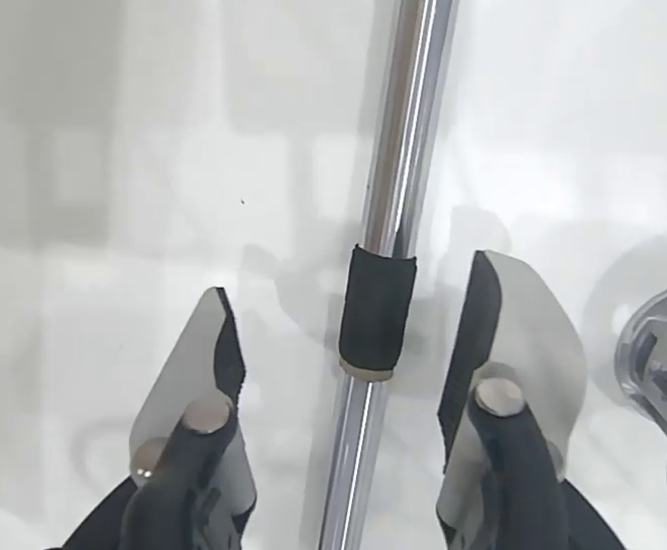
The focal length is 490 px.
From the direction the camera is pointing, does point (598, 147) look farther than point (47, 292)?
No

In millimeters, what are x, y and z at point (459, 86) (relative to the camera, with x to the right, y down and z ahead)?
(33, -50, 132)

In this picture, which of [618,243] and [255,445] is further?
[255,445]

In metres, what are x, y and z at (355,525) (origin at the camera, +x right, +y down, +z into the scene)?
(0.006, 0.086, 0.164)

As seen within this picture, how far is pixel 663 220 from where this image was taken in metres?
0.129

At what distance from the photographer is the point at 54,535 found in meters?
0.216

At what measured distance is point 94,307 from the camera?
17.8 centimetres

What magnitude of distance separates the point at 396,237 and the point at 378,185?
0.015 m

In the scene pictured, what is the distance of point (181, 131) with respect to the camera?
15.4 cm

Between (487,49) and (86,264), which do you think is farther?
(86,264)

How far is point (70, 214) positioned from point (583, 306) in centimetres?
16.9

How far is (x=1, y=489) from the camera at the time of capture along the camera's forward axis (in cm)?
21.5

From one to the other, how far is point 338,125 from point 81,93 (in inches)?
3.30

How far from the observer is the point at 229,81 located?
14.6cm

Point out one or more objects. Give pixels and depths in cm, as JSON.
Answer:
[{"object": "bench", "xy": [643, 137], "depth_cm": 12.5}, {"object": "polished round rod", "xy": [419, 36], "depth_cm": 12.1}]

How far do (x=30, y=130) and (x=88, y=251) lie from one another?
4.4cm

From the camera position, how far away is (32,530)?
218mm

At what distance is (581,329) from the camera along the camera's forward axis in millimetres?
142
